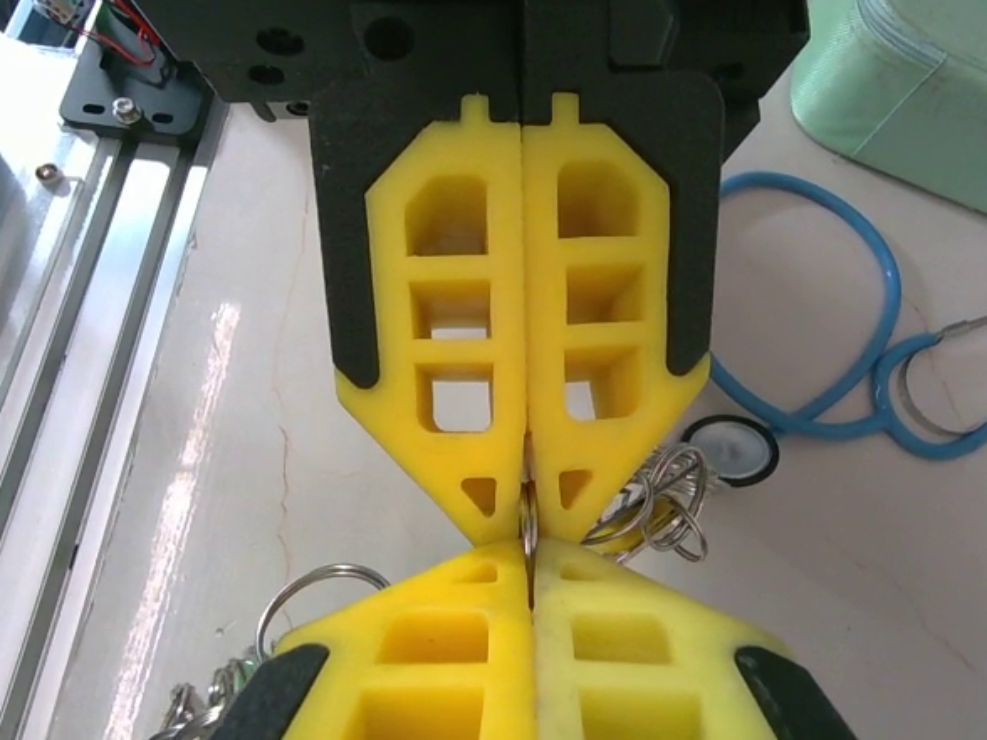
(1) Which direction should the gripper move sideways to give the blue stethoscope at (878,363) a wide berth?
Solution: left
(2) which direction should the gripper slide sideways so it gets farther from the mint green case at (930,67)?
Solution: left
(3) Toward the mint green case at (930,67), does the blue stethoscope at (878,363) need to move up or down in the image?
Solution: up
